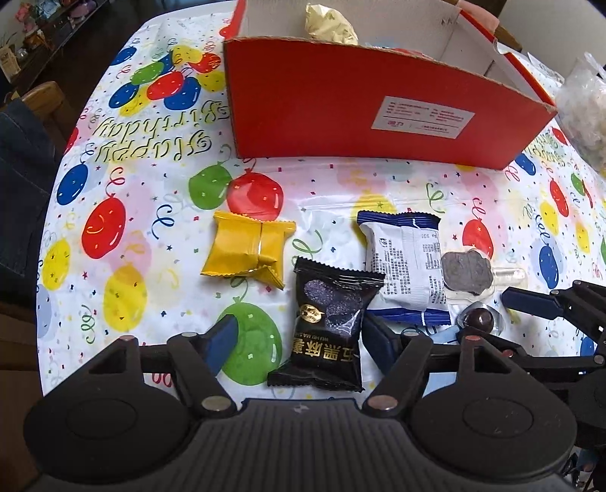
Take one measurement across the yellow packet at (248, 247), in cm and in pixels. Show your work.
Real span ≈ 4.4 cm
Edge pixels: (213, 241), (283, 254)
Span in pixels = √((283 − 213)² + (254 − 241)²) = 71 px
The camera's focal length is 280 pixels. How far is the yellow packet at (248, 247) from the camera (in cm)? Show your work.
Depth = focal length × real span / span in pixels = 280 × 4.4 / 71 = 17.4 cm
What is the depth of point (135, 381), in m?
0.061
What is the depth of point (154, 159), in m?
0.212
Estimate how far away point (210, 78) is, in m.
0.256
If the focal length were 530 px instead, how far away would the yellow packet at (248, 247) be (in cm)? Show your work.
Depth = focal length × real span / span in pixels = 530 × 4.4 / 71 = 32.8 cm
